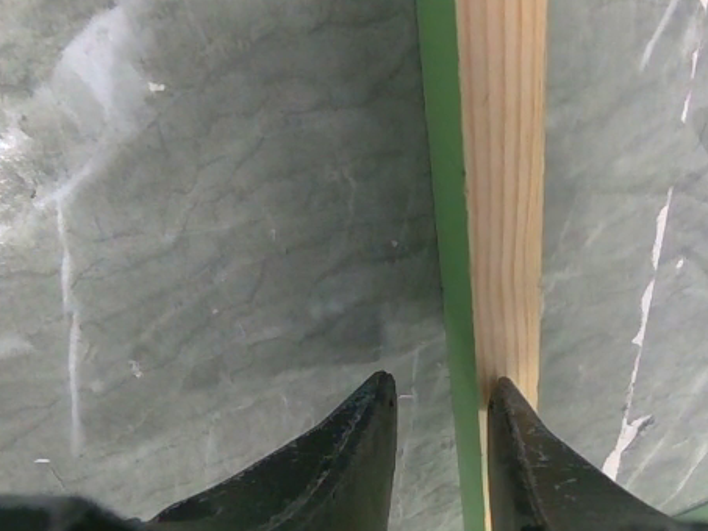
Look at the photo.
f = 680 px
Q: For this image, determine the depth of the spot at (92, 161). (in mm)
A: 120 mm
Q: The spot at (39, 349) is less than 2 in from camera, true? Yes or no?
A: no
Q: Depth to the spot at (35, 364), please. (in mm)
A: 138 mm
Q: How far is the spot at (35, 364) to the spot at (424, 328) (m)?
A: 0.079 m
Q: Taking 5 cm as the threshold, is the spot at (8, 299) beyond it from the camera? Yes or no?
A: yes
